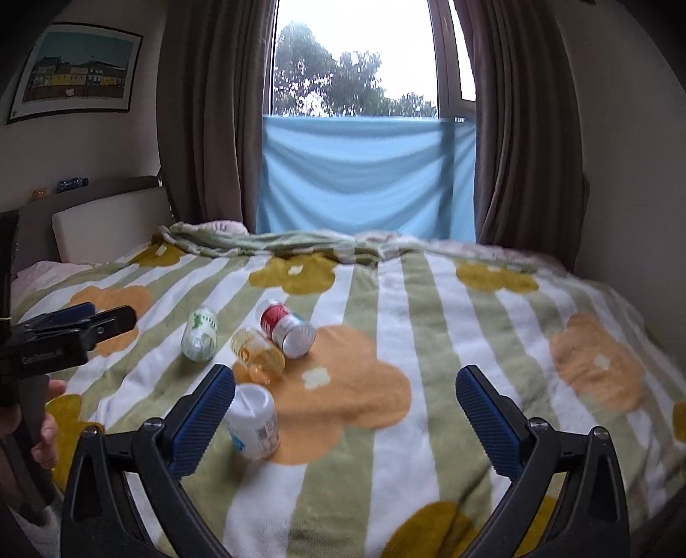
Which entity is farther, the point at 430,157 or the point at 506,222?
the point at 430,157

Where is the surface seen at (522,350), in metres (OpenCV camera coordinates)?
(0.333, 0.107, 0.401)

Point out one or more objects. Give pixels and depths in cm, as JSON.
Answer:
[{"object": "white cup", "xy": [253, 422], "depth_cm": 23.3}]

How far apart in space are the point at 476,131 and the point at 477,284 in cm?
81.1

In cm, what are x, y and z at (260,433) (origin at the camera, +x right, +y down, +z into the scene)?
(-8.7, 14.7, 24.0)

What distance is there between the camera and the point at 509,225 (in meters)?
0.973

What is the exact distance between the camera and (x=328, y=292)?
63.2cm

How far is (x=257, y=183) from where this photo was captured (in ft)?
3.700

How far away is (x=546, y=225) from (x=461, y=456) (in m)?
1.177

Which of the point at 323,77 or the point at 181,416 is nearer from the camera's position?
the point at 181,416

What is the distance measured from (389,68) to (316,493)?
4.921ft

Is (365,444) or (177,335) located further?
(177,335)

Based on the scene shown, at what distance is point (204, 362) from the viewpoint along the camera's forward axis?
39.5 cm

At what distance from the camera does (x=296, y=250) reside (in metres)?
0.821

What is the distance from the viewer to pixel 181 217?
110.4cm

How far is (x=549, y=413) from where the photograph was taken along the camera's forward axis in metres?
0.269

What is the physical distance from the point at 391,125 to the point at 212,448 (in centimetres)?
130.3

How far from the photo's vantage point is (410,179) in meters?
1.131
